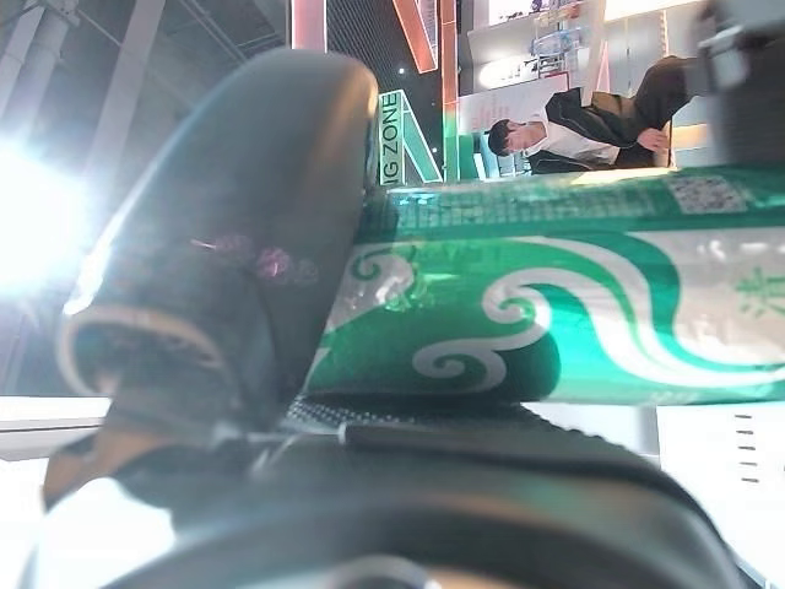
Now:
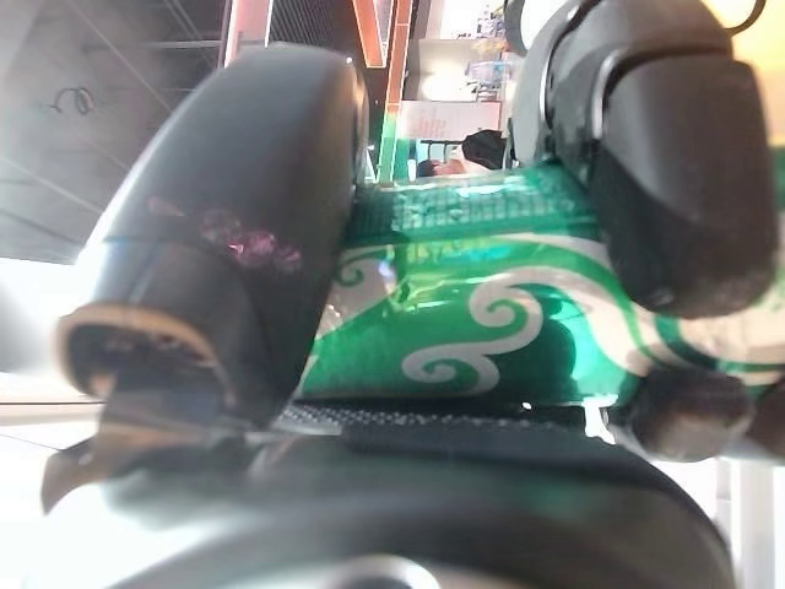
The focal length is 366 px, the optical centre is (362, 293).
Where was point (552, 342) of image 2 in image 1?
moved
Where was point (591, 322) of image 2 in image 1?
moved
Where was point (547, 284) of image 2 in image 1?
moved
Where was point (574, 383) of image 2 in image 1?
moved
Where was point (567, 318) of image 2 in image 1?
moved
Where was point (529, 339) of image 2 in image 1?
moved
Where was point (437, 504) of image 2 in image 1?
moved
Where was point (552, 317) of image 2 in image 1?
moved
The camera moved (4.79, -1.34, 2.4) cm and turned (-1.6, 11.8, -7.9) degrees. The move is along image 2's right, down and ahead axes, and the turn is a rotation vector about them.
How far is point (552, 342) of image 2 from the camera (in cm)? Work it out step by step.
Match in image 1: it moved, so can't triangulate
Estimated depth ≈ 7.3 cm
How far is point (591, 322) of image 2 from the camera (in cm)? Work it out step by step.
Match in image 1: it moved, so can't triangulate
Estimated depth ≈ 7.2 cm
